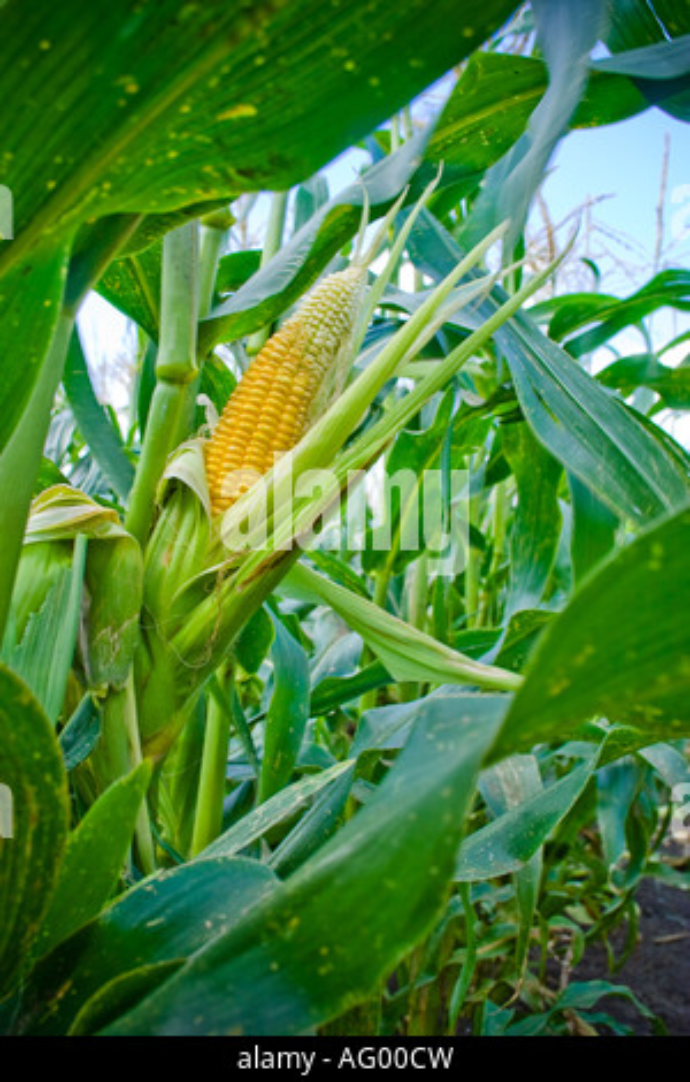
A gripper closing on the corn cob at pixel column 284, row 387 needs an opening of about 44 mm.
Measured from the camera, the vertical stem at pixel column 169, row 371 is 471 mm away.
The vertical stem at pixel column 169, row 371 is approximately 19 mm in width.
